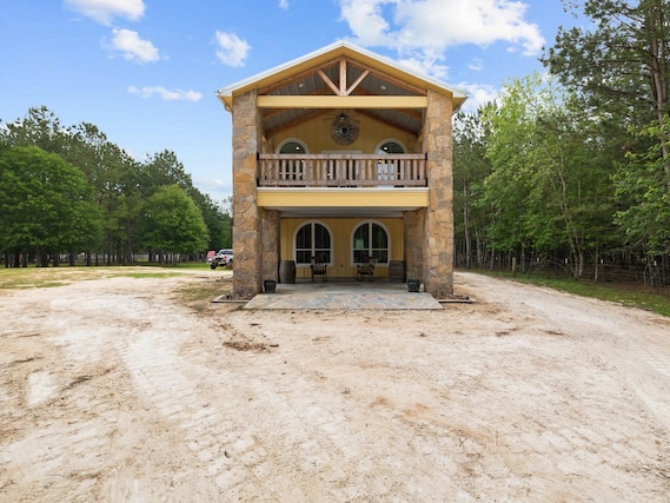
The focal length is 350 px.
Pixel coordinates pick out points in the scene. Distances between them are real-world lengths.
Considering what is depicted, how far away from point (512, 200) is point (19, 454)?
23.1 metres

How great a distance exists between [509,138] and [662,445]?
2050 centimetres

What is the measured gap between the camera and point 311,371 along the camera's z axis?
14.3ft

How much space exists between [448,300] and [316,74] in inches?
308

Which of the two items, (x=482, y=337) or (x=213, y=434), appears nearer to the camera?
(x=213, y=434)

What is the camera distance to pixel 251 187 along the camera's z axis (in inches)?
383

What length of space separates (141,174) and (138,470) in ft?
154

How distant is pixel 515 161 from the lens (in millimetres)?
18660

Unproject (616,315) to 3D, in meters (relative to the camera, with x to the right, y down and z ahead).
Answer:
(6.54, 1.48, 7.95)

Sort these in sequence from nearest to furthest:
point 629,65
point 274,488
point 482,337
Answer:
point 274,488, point 482,337, point 629,65

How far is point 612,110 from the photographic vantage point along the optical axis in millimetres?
12063

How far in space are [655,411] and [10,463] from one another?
17.6 feet

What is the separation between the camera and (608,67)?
40.8ft

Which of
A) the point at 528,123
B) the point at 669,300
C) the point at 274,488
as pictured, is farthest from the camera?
the point at 528,123

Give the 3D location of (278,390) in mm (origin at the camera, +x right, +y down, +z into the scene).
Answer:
(-607, 1499, 3784)

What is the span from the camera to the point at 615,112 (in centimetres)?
1224

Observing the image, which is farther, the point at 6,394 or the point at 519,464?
the point at 6,394

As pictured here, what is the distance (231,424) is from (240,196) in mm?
7530

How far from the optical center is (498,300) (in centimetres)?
1000

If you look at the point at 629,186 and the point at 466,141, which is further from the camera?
the point at 466,141

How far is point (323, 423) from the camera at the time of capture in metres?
3.05

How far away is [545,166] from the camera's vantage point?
16.7 m

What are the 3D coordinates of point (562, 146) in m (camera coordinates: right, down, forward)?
(10.68, -4.92, 16.14)
